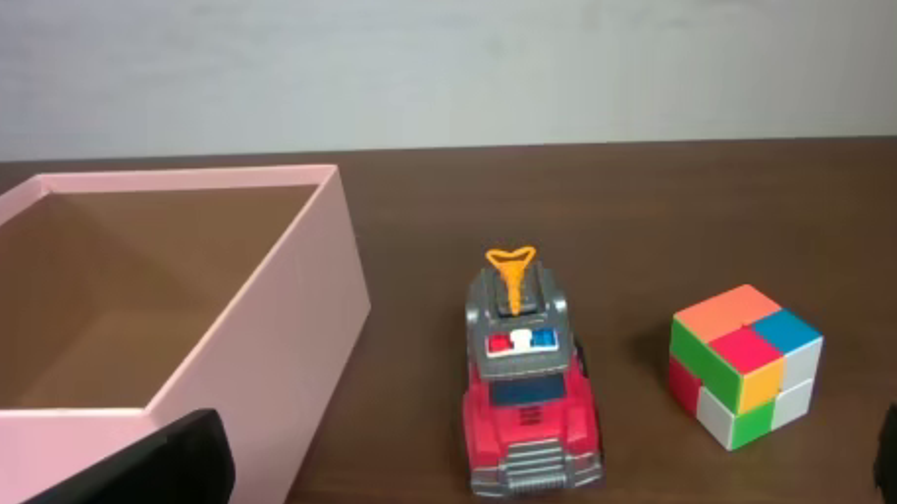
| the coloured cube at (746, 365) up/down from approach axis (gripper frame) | 106 mm down |
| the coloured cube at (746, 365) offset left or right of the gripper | 90 mm to the right |
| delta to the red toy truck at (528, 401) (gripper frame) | 5 mm to the left, 112 mm down, 138 mm forward |
